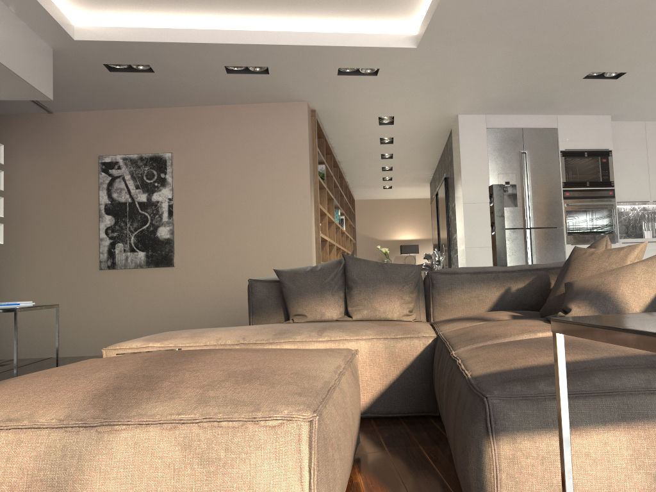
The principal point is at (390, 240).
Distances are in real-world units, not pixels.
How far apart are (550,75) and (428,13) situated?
1750mm

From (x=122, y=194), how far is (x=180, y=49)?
1997mm

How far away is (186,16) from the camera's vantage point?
4.27 meters

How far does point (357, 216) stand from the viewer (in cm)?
1298

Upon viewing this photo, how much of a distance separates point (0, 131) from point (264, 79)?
2.97 metres

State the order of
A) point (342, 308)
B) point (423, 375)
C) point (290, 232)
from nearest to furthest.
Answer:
point (423, 375) < point (342, 308) < point (290, 232)

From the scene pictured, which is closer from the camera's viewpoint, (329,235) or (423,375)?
(423,375)

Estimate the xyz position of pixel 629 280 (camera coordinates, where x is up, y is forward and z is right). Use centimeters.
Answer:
(-14, 198, 84)

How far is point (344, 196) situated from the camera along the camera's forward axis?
983 cm

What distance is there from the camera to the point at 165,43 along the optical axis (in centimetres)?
430

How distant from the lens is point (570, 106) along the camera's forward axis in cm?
637

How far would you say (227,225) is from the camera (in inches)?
225

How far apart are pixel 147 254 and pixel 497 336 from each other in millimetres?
4638

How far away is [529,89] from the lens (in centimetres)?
571

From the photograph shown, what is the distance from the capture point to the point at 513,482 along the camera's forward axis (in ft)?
3.95

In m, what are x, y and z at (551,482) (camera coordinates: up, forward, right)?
(-0.51, 1.19, 0.34)

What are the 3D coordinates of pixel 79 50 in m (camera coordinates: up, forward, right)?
(1.46, 4.36, -2.40)

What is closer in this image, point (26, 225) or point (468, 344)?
point (468, 344)

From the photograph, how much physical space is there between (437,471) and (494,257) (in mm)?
2243

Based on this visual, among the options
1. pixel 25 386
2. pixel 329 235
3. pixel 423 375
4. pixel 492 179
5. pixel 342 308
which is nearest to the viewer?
pixel 25 386

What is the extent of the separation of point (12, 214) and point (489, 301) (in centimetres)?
512

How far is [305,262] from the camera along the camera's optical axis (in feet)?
18.7

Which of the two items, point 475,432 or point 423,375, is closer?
point 475,432
